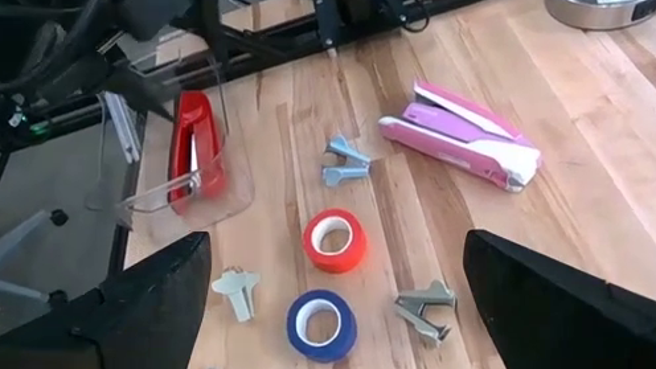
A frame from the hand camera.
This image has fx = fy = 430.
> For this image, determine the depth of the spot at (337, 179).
Approximately 49.5cm
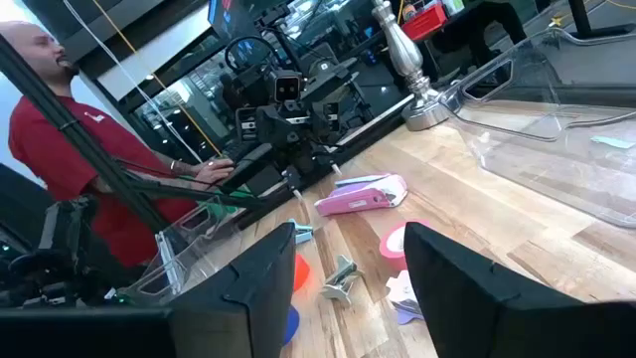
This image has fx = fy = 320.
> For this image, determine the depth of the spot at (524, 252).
Approximately 29.2cm
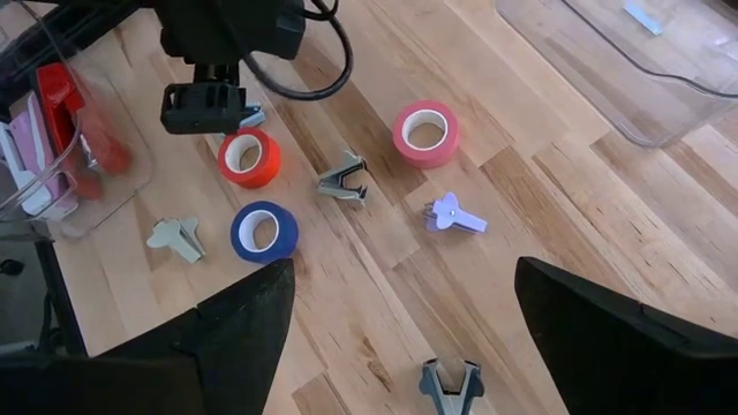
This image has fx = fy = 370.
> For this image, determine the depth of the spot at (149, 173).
Approximately 44.4cm
